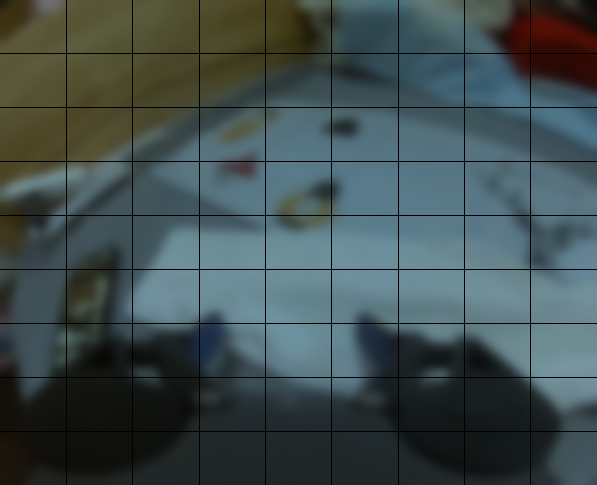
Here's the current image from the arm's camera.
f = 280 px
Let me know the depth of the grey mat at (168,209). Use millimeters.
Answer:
The grey mat at (168,209) sits about 327 millimetres away.
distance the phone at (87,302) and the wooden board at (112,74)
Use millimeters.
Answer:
I get 479 millimetres.
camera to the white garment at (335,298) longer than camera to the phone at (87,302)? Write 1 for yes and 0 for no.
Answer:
0
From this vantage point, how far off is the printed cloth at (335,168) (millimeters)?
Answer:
Approximately 314 millimetres.
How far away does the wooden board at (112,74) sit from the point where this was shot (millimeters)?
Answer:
Somewhere near 400 millimetres.
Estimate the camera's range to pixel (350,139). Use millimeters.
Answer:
Maybe 358 millimetres.
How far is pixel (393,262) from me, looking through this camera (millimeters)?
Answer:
Roughly 210 millimetres from the viewpoint.
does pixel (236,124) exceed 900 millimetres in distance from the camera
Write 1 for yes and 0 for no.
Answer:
0
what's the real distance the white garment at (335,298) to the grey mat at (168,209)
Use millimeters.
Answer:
roughly 245 millimetres
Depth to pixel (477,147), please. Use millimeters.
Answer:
304 millimetres or so.
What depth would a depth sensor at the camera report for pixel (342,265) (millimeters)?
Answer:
Estimated at 217 millimetres.
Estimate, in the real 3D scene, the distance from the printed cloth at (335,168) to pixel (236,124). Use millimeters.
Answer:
About 264 millimetres.
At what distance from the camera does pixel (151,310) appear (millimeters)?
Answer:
The camera is 214 millimetres from pixel (151,310).
